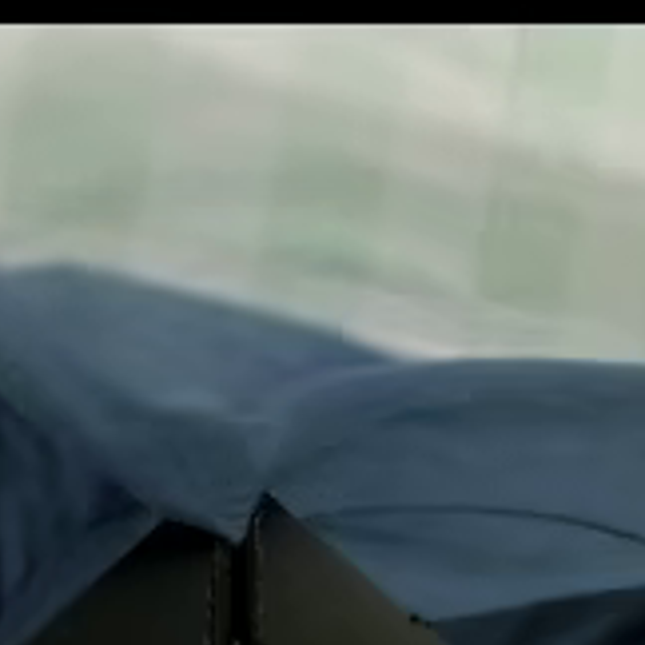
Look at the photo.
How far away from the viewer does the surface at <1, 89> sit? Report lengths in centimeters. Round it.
26
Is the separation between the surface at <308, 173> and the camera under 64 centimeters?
Yes
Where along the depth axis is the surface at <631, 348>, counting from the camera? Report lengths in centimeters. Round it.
36
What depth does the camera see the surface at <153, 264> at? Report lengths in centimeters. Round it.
28
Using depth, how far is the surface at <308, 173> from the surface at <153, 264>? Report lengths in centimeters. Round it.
6
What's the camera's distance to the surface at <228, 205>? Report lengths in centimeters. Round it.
29
